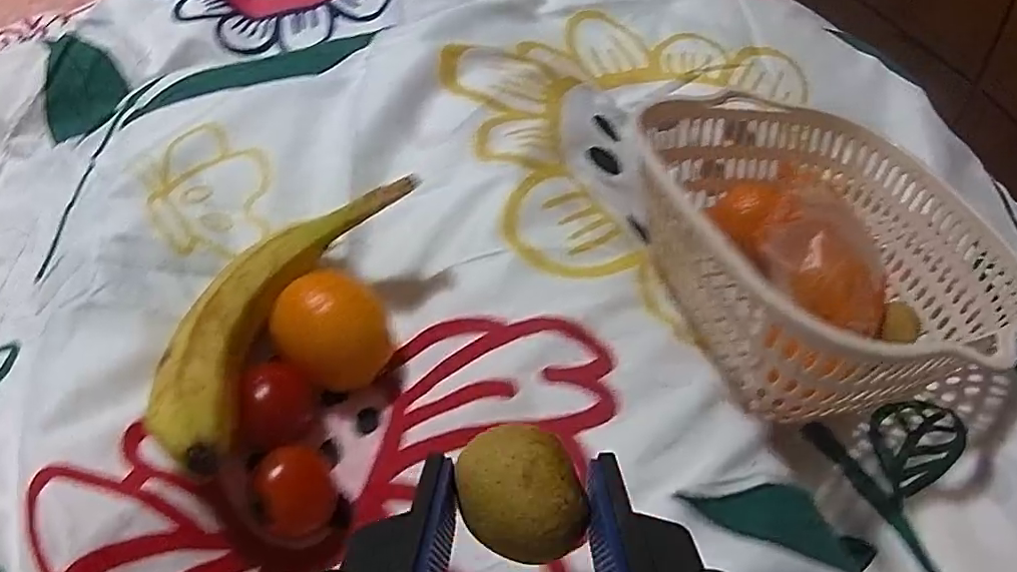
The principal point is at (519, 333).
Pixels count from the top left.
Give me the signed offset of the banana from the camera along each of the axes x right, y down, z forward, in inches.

[-3.7, -0.2, 7.7]

